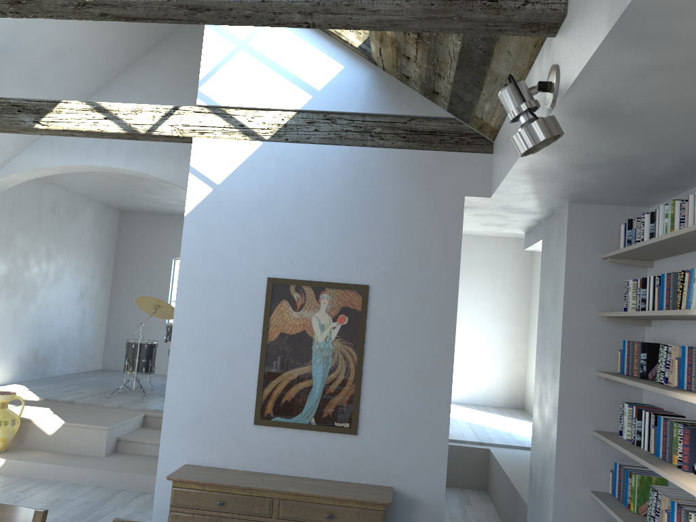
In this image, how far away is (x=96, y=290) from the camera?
420 inches

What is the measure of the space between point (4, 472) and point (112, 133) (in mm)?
3714

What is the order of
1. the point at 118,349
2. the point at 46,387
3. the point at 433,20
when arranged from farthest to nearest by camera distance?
the point at 118,349 → the point at 46,387 → the point at 433,20

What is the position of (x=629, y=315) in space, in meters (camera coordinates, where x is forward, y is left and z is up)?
(3.55, -1.66, -0.32)

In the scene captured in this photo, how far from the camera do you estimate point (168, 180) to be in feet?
19.2

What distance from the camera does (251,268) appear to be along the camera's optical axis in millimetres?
4378

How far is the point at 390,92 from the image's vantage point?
14.5ft

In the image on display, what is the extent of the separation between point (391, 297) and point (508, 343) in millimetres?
6729

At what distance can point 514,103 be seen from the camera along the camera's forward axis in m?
2.46

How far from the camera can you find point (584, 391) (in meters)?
4.09

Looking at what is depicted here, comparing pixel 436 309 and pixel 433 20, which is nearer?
pixel 433 20

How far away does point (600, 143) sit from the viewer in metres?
2.86

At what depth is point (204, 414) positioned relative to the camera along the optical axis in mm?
4308

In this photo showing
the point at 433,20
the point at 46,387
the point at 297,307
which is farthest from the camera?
the point at 46,387

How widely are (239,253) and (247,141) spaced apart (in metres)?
0.83

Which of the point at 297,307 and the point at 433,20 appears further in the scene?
the point at 297,307

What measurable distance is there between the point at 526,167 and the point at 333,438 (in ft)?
7.35

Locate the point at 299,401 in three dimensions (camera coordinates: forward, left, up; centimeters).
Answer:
(425, 34, -99)

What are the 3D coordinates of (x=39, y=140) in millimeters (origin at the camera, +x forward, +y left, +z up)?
(6006, 3071, 1202)

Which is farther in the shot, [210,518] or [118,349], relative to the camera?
[118,349]

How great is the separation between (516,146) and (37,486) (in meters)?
5.52

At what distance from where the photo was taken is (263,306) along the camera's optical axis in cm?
434

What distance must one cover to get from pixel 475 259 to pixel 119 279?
650 cm
